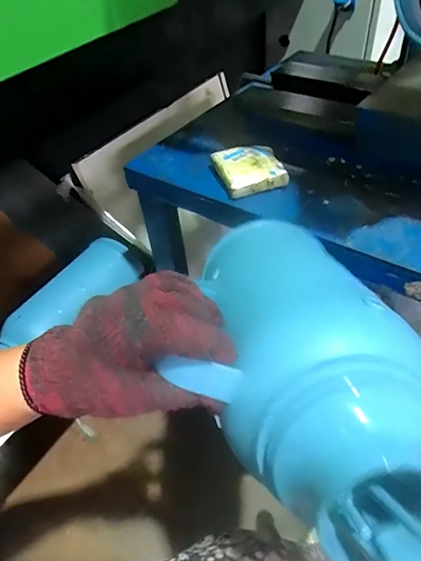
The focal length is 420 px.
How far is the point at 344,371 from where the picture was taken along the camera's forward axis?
23.3 cm

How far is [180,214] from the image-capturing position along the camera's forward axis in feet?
2.353

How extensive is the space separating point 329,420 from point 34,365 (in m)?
0.190

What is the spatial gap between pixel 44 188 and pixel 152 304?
0.951m

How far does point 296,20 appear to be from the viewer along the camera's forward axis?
3.863ft

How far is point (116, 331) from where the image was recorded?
0.254m

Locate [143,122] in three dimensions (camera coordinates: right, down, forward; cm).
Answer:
(-15.4, -36.4, 98.0)

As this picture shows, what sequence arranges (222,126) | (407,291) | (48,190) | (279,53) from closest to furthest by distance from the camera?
1. (407,291)
2. (222,126)
3. (48,190)
4. (279,53)

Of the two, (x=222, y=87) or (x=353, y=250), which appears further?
(x=222, y=87)

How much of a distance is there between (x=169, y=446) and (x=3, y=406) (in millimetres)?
719

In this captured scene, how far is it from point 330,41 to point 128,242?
0.801 meters

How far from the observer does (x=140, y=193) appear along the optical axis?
0.704 m

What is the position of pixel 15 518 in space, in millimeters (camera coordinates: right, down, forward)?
(-383, 469, 836)

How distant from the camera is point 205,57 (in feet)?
3.232

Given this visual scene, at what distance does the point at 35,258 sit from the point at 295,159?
2.195 feet

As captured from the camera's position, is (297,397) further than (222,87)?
No

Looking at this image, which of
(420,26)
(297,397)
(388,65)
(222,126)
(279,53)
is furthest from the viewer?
(279,53)

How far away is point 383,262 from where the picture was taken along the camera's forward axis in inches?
19.48

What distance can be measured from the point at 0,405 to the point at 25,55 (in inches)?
15.34

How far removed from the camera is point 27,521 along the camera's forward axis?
83.3 centimetres

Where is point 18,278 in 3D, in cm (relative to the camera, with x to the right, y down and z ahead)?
(-45.6, -0.4, 101.2)

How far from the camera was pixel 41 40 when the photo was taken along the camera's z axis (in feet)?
1.483
